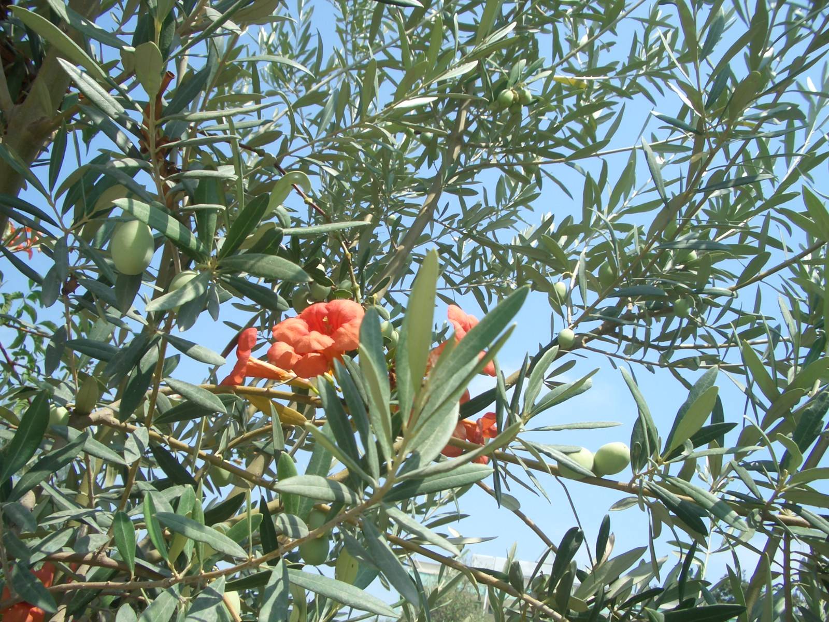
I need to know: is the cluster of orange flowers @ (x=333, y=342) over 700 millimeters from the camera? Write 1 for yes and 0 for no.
0
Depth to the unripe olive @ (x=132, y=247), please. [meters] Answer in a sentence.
Looking through the camera, the unripe olive @ (x=132, y=247) is about 0.44 meters away.
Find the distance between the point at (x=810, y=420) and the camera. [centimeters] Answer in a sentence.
The point at (x=810, y=420) has a depth from the camera of 47 centimeters.
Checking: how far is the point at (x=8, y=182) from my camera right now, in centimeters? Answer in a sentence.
The point at (x=8, y=182) has a depth from the camera of 55 centimeters.
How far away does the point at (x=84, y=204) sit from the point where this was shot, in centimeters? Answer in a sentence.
The range from the camera to the point at (x=84, y=204) is 50 centimeters.
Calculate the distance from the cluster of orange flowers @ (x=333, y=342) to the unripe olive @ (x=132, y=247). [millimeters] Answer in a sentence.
The Euclidean distance from the cluster of orange flowers @ (x=333, y=342) to the unripe olive @ (x=132, y=247) measures 107 millimeters.
